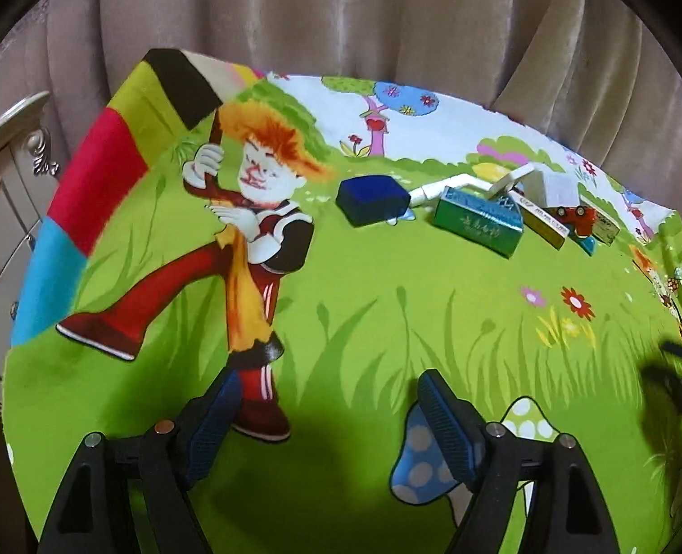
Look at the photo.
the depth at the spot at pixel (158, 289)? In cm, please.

10.2

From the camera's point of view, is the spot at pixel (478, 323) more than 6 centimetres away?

Yes.

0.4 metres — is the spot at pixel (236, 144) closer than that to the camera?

Yes.

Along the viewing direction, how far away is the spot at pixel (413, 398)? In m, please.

0.115

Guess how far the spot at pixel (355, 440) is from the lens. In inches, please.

4.0

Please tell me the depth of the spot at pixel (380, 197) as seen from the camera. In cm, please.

19.1

